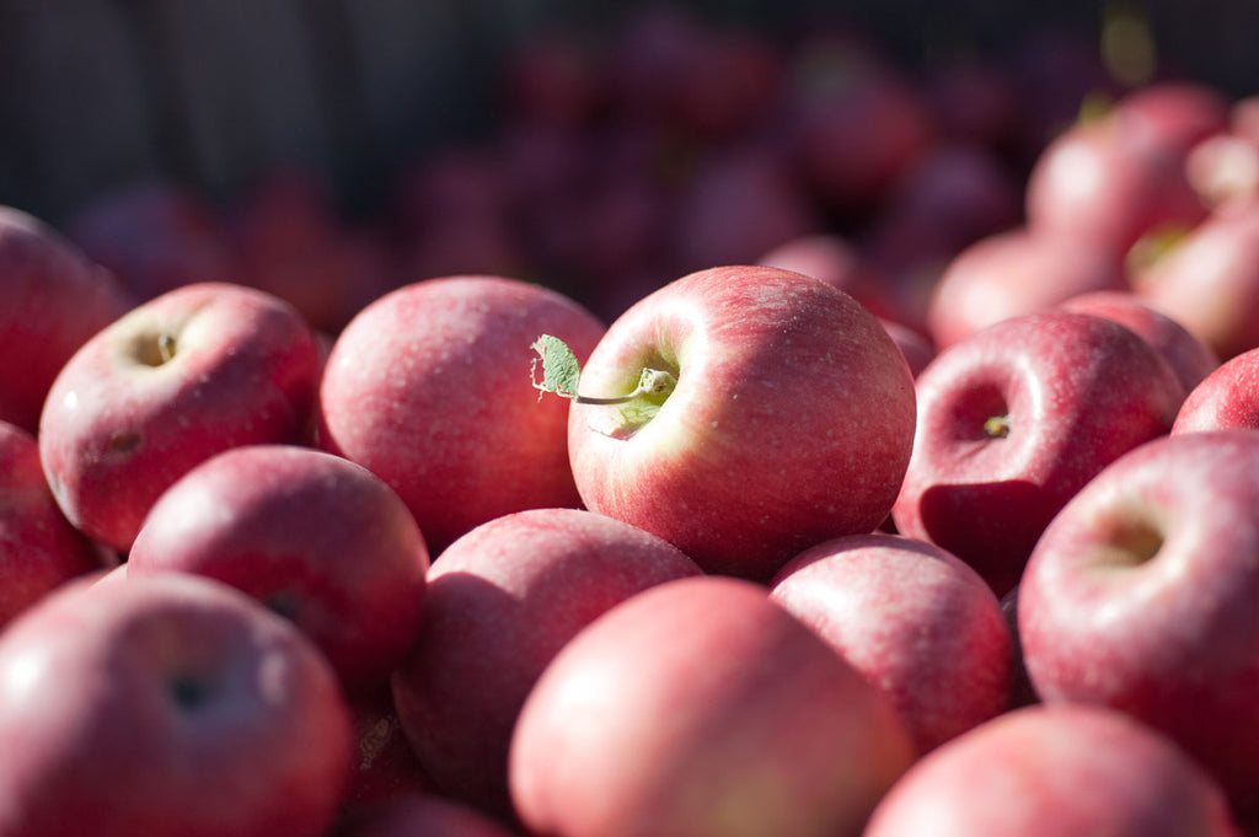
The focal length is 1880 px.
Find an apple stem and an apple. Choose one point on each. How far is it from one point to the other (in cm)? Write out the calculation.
Apple stem: pixel (643, 387), depth ≈ 46.7 cm
Apple: pixel (1056, 781), depth ≈ 34.8 cm
Difference in the image plane ≈ 10.6 cm
Depth difference = 46.7 - 34.8 = 11.9 cm
Total distance = √(difference in the image plane² + depth difference²) = √(10.6² + 11.9²) = 15.9 cm
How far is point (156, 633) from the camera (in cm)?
36.0
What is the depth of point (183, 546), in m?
0.399
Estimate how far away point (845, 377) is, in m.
0.454
